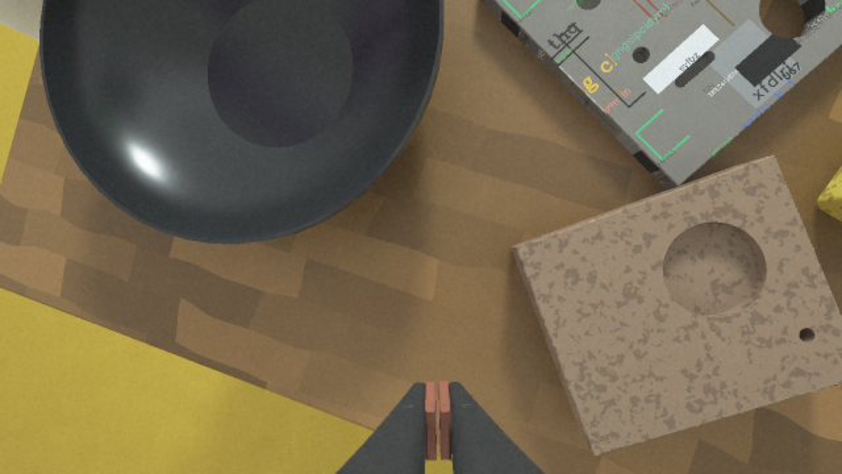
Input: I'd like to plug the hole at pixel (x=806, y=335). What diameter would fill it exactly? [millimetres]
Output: 5
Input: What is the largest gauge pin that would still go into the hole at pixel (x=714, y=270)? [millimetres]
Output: 36
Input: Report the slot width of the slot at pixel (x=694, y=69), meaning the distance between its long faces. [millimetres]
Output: 5
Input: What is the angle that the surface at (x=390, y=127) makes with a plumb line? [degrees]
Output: 53
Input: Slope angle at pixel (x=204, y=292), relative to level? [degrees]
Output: 0
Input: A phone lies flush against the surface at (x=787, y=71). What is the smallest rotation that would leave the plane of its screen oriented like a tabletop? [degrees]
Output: 0
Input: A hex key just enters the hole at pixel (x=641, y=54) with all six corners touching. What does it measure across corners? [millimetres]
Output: 7
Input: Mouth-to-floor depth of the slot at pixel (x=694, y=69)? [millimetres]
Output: 5
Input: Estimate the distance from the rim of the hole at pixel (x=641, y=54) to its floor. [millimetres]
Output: 6
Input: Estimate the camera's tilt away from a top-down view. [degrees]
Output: 7
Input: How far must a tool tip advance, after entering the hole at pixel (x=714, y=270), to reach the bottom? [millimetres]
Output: 6
